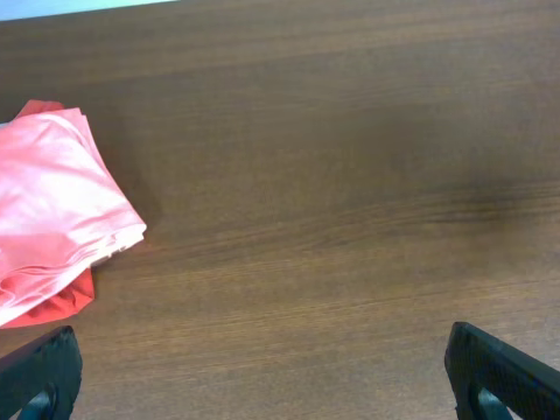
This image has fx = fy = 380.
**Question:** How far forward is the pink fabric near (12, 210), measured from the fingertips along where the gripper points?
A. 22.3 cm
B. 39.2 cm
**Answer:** A

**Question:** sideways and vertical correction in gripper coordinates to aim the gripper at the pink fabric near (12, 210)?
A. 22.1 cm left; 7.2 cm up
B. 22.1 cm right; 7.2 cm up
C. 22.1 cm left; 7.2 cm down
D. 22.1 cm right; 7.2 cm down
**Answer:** C

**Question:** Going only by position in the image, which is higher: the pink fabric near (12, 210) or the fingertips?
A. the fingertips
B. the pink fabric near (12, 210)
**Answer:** B

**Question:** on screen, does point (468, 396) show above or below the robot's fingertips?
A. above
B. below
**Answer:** B

